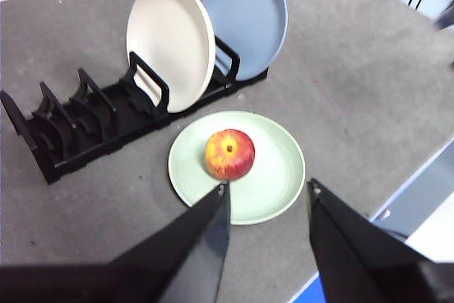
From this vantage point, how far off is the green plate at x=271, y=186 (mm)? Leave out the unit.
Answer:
551
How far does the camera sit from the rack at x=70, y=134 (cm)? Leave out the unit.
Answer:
53.5
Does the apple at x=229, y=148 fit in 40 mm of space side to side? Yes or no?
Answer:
no
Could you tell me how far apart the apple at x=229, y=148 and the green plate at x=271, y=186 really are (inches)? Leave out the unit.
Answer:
3.6
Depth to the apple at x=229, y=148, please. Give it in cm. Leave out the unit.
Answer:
51.3
